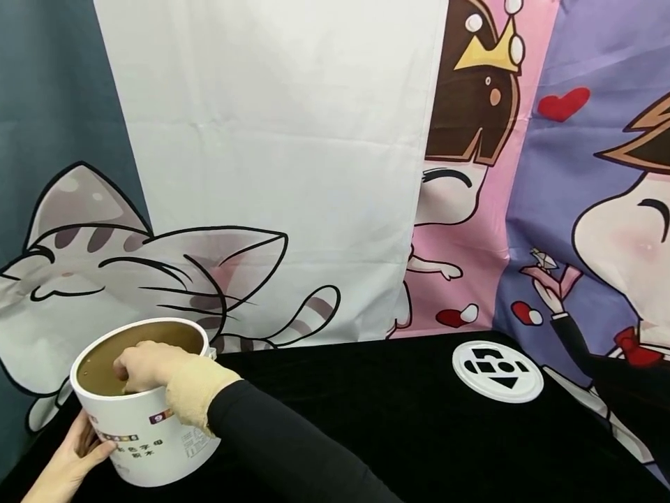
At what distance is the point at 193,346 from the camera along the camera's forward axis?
0.588m

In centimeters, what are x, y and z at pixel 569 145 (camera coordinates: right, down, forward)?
(40.5, -20.3, 56.9)

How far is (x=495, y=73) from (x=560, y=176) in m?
0.231

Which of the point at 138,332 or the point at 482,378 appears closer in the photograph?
the point at 138,332

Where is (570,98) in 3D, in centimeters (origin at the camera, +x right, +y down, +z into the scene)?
(38.5, -27.5, 53.8)

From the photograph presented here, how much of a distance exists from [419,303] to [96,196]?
725mm

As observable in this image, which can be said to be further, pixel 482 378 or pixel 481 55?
pixel 482 378

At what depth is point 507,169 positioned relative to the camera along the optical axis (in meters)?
0.652

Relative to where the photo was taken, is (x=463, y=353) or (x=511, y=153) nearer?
(x=511, y=153)

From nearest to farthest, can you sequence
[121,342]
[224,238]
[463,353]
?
[121,342]
[224,238]
[463,353]

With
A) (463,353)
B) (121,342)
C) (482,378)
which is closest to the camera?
(121,342)

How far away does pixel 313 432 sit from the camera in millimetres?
325

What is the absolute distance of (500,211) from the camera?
2.218ft

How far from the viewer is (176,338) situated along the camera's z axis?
57.5 centimetres

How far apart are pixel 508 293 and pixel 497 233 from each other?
194 mm

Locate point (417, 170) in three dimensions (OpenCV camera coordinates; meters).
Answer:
(0.154, -0.169, 0.615)

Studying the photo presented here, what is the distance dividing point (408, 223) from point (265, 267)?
1.008 ft

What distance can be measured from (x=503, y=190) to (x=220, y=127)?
1.812ft

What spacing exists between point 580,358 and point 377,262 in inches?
16.71

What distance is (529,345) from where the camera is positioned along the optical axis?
770 mm

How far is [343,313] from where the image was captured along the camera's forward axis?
2.478 ft

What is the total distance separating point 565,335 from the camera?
648 mm

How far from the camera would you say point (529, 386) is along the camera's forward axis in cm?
68.3
